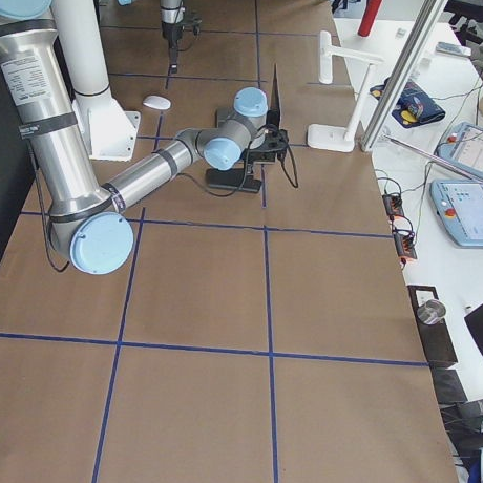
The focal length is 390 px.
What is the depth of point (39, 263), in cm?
115.7
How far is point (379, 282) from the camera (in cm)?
112.6
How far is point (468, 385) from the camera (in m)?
1.058
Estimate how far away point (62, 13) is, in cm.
106.5
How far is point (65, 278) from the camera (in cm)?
113.9
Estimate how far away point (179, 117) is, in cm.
156.0
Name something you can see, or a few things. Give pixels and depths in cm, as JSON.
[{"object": "white computer mouse", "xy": [154, 101], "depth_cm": 157.8}, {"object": "orange black connector block", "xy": [402, 228], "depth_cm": 136.2}, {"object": "blue patterned pouch", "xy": [415, 105], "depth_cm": 172.2}, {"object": "aluminium frame post", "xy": [368, 143], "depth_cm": 141.3}, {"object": "white desk lamp", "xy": [333, 138], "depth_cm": 145.2}, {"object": "black box with cylinder", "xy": [429, 311], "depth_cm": 108.5}]
